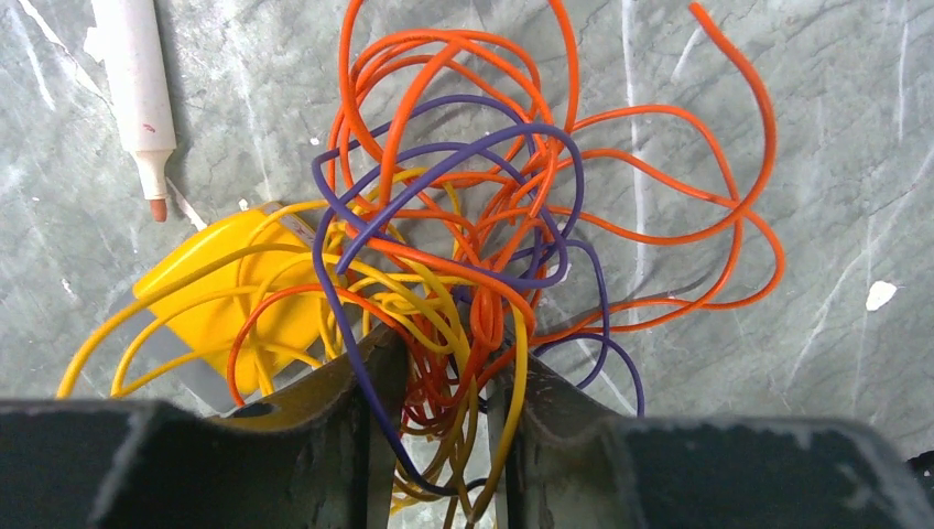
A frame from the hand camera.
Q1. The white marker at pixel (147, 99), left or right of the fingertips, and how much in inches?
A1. 3.0 left

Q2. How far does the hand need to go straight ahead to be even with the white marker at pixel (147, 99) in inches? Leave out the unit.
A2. 1.1

